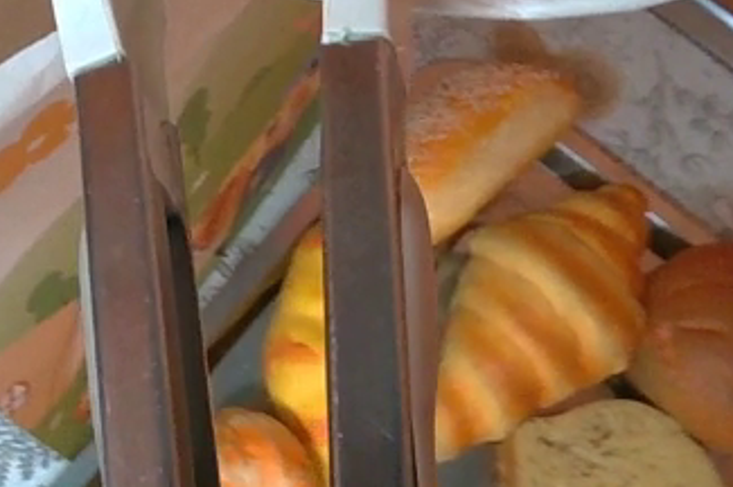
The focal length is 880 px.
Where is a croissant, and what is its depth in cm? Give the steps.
Pixel: (544, 321)
Opposite edges: (450, 320), (641, 325)
Apparent size = √((641 − 450)² + (325 − 320)²) = 191 px
Physical size ≈ 7.9 cm
Depth = focal length × physical size ÷ apparent size = 880 × 7.9 ÷ 191 = 36.4 cm
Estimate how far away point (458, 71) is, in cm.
37.9
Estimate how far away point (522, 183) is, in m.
0.418
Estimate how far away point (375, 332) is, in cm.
8.1
